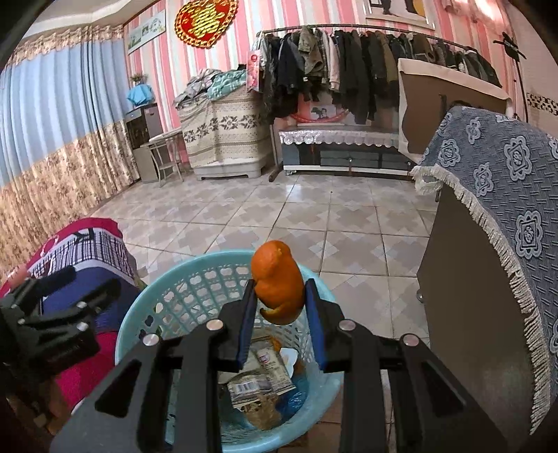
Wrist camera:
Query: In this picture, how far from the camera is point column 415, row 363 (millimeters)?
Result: 50 mm
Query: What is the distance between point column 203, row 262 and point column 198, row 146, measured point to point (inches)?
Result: 73.2 in
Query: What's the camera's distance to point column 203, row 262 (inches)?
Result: 10.8 in
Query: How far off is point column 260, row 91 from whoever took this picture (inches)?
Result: 55.1 in
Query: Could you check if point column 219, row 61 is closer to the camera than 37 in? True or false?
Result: False
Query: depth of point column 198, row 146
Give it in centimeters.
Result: 181.0 cm
